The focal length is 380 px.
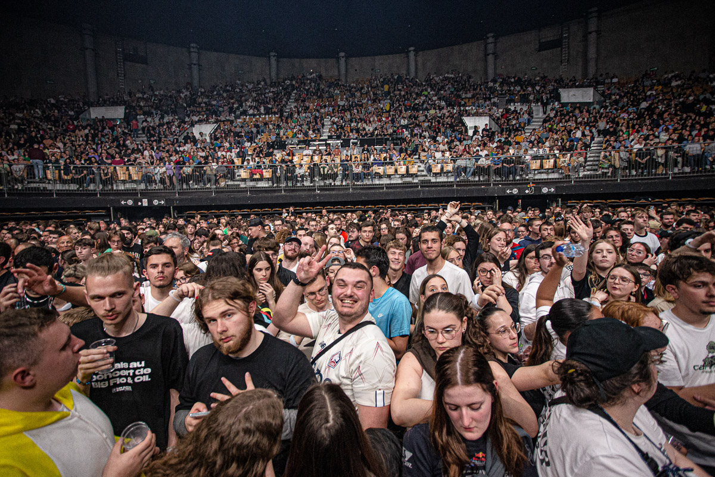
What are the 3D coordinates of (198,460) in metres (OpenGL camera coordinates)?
(-0.57, -0.80, -1.38)

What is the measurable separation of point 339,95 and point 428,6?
29.3ft

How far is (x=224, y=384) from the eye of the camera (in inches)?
83.4

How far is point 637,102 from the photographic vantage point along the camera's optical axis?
877 inches

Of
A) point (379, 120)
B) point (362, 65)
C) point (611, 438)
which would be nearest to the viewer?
point (611, 438)

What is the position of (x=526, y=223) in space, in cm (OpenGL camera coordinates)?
(412, 37, -939)

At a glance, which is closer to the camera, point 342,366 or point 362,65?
point 342,366

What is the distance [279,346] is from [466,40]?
36.5m

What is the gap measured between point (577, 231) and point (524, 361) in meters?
1.27

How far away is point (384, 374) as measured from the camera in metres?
2.26

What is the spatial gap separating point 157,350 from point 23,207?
60.6 feet

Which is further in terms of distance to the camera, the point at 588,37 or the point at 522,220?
the point at 588,37

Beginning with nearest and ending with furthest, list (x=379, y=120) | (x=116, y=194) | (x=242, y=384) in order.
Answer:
(x=242, y=384), (x=116, y=194), (x=379, y=120)

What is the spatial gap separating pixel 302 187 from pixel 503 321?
53.7 feet

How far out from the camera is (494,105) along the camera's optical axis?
2742 centimetres

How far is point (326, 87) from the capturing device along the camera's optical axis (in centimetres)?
3272

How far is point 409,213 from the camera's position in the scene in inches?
723

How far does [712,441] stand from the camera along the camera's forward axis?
2.27 meters

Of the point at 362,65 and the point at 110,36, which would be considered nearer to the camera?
the point at 110,36

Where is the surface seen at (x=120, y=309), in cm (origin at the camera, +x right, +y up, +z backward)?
(-142, -43, -231)

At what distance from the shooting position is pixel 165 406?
7.89ft

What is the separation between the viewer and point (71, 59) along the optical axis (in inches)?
1077

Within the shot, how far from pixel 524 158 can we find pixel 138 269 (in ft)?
54.3
